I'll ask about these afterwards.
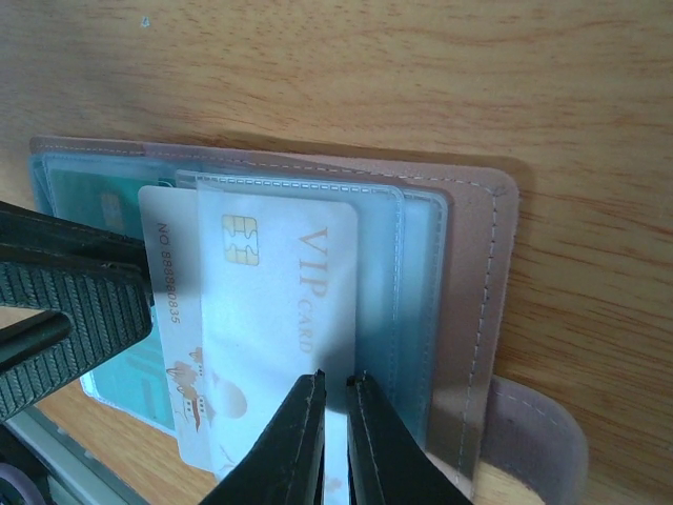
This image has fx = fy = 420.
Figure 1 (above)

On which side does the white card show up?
left
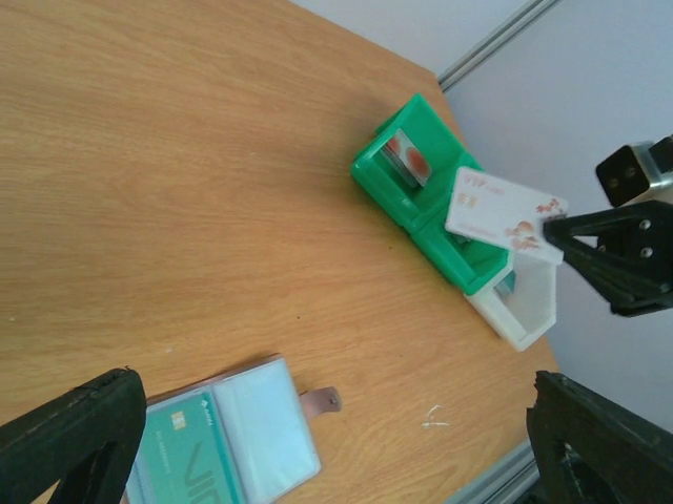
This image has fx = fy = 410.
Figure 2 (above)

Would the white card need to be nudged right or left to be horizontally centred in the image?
left
